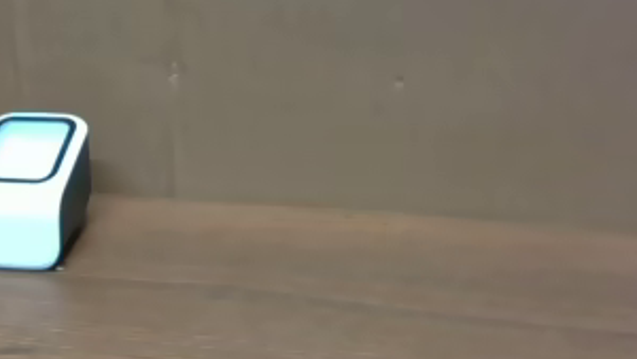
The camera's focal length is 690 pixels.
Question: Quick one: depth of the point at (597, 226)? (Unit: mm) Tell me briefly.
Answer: Along the camera's viewing axis, the point at (597, 226) is 629 millimetres out.

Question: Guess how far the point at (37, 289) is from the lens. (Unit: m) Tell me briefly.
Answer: The point at (37, 289) is at a depth of 0.469 metres.

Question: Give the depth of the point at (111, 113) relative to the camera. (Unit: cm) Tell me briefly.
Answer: Looking through the camera, the point at (111, 113) is about 62.0 centimetres away.

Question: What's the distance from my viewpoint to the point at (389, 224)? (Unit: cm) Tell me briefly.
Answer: Looking through the camera, the point at (389, 224) is about 60.9 centimetres away.

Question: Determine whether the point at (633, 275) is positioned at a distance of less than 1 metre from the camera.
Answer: yes

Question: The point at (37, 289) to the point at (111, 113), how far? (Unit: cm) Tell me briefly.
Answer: Measured in 3D, the distance from the point at (37, 289) to the point at (111, 113) is 20.7 centimetres.

